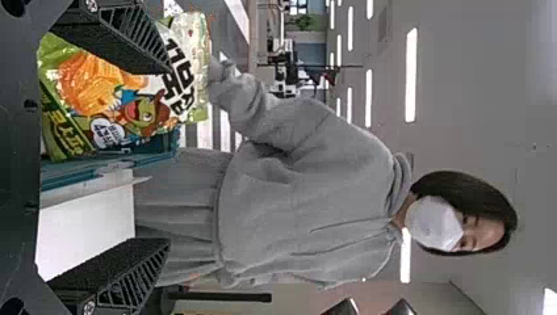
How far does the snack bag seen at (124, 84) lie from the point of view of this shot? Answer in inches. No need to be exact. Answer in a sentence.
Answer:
The camera sees the snack bag seen at (124, 84) at a depth of 14 inches.
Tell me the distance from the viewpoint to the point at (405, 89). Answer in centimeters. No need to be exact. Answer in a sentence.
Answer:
In camera coordinates, the point at (405, 89) has a depth of 422 centimeters.
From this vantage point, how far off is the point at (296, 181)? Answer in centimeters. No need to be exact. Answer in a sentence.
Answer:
Measured from the camera, the point at (296, 181) is 66 centimeters away.
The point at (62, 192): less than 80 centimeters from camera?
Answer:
Yes.
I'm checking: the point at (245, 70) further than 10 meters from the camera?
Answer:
No.
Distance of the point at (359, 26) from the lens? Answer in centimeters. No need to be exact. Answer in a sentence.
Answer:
The range from the camera to the point at (359, 26) is 722 centimeters.
